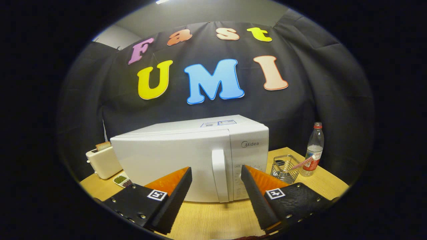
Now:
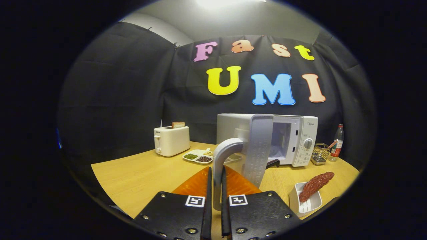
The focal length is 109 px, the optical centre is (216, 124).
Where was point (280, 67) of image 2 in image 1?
[224, 53]
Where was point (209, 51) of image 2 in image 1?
[144, 49]
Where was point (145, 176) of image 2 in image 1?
out of view
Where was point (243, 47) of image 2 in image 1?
[180, 37]
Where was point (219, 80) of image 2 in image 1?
[148, 82]
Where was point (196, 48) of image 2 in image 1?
[133, 49]
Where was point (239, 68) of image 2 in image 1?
[171, 62]
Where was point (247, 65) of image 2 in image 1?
[180, 57]
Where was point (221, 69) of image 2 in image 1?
[151, 68]
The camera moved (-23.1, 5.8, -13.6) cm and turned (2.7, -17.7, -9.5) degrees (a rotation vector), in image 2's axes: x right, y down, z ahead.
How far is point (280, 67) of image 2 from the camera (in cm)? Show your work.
Match in image 1: (224, 53)
Lens distortion: too large to triangulate
Estimated depth ≈ 69.2 cm
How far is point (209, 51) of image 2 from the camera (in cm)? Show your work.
Match in image 1: (144, 49)
Lens distortion: too large to triangulate
Estimated depth ≈ 92.0 cm
